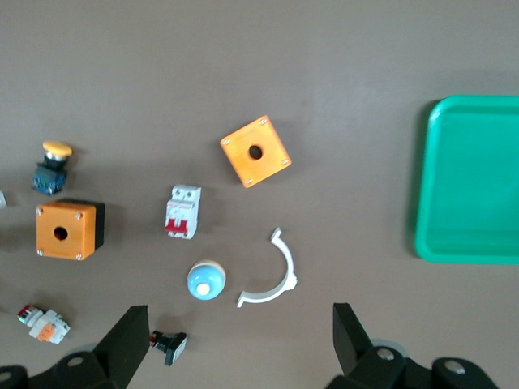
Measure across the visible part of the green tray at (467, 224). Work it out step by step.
Actual span ≈ 26.6 cm
Opposite edges: (467, 96), (467, 262)
Span in pixels = 262 − 96 = 166 px
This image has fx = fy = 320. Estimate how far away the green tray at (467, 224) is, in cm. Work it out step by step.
Depth = focal length × actual span / span in pixels = 320 × 26.6 / 166 = 51.3 cm
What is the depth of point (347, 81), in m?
0.485
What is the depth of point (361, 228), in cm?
53.1
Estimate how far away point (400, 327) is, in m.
0.568
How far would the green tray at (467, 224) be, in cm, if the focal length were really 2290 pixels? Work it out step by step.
Depth = focal length × actual span / span in pixels = 2290 × 26.6 / 166 = 367.0 cm
